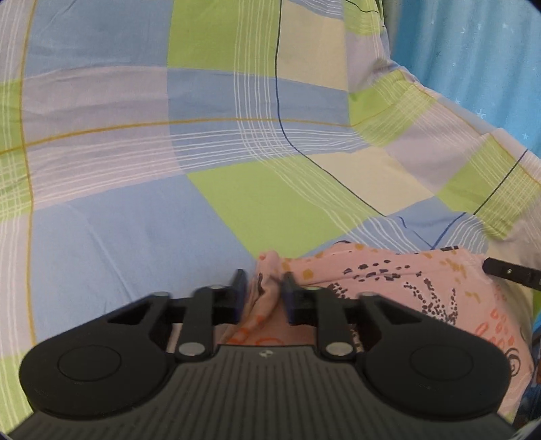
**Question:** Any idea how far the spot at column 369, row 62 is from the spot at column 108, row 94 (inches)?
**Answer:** ~19 inches

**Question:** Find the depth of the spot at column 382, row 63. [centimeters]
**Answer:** Close to 43 centimeters.

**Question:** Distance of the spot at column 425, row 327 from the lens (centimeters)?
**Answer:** The depth is 6 centimeters.

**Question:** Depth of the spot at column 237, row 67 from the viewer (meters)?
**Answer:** Looks like 0.31 meters.

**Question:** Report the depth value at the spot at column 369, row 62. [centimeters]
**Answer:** About 43 centimeters.

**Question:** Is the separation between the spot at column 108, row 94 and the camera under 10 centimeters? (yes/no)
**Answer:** no

